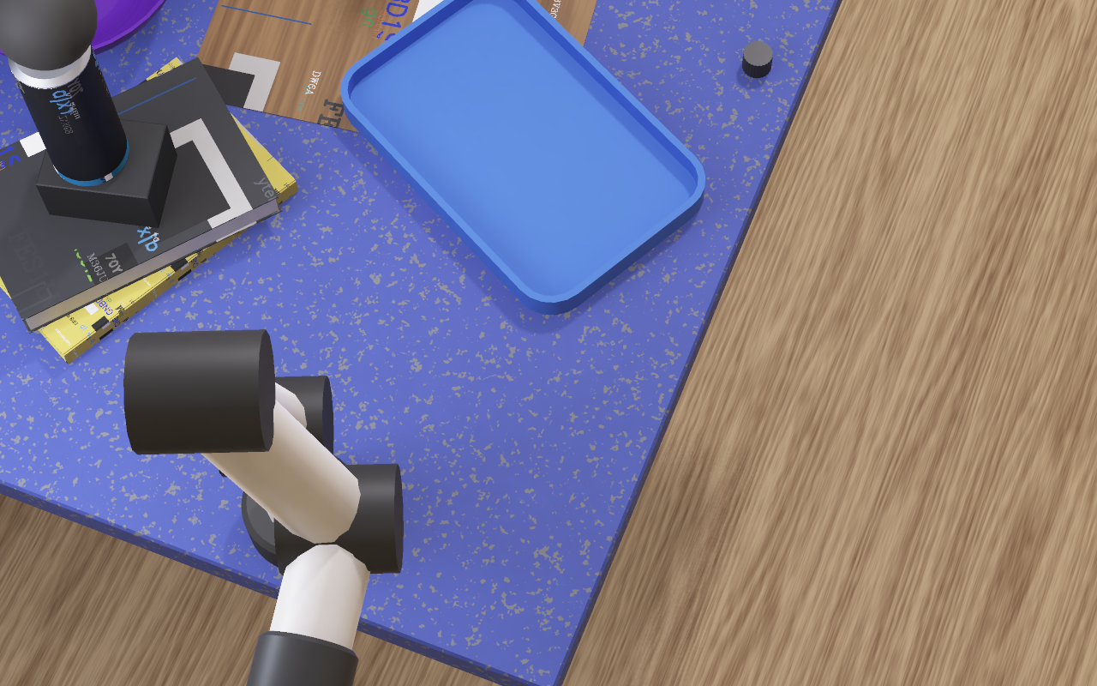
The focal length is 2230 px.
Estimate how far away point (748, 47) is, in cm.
163.8
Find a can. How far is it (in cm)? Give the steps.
Location: (75, 119)
Edges: (37, 127), (111, 99)
Apparent size = sqrt((111 - 37)^2 + (127 - 99)^2) = 79 px
Real size: about 5.2 cm
Depth = focal length * real size / apparent size = 2230 * 5.2 / 79 = 146.8 cm
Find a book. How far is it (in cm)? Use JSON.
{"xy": [123, 255], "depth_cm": 155.3}
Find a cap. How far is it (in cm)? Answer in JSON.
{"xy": [757, 59], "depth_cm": 163.3}
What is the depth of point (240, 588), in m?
2.33
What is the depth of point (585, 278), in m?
1.57
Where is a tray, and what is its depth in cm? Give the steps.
Location: (524, 147)
Edges: (441, 218), (602, 65)
Apparent size = sqrt((602 - 441)^2 + (218 - 65)^2) = 222 px
Real size: about 16.9 cm
Depth = focal length * real size / apparent size = 2230 * 16.9 / 222 = 169.8 cm
